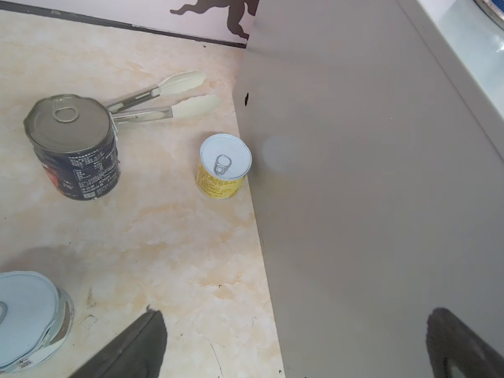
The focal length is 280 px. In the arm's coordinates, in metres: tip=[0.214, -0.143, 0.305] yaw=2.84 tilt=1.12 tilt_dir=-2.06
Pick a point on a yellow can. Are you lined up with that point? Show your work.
Yellow can: pixel (224, 167)
Going straight down, the gripper lands at: (199, 368)
Error right in the picture ≈ -0.011 m (measured in the arm's xy plane; from this camera angle, the point appears right of the landing spot)
Error up in the picture ≈ 0.221 m
Picture right, in the arm's axes = (cos(yaw), sin(yaw)) = (cos(2.84), sin(2.84)) = (-0.955, 0.297)
Picture up, in the arm's axes = (-sin(yaw), cos(yaw)) = (-0.297, -0.955)
Move = error right × picture right + error up × picture up = -0.011 × (-0.955, 0.297) + 0.221 × (-0.297, -0.955) = (-0.055, -0.214) m
Goal = tip + move = (0.214, -0.143) + (-0.055, -0.214) = (0.159, -0.357) m
Length of the move = √((-0.055)² + (-0.214)²) = 0.221 m
Lined up (within 0.02 m)? 0.221 ≥ 0.02, so no
